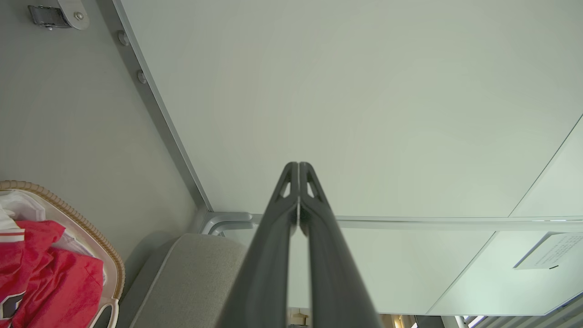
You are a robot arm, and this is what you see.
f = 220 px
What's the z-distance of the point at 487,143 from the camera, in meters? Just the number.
0.599
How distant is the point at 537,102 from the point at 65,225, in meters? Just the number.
0.995
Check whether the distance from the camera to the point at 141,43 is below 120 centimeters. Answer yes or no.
yes
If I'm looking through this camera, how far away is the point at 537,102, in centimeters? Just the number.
51.0
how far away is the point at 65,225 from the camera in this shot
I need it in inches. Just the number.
12.7
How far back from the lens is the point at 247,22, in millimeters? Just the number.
480
